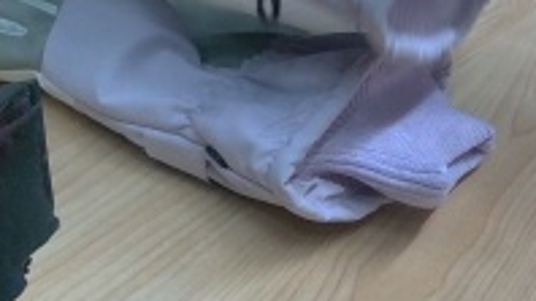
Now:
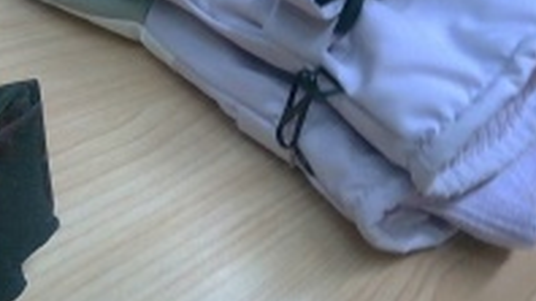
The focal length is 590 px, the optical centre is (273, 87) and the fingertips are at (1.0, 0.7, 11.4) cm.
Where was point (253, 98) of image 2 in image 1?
[158, 117]
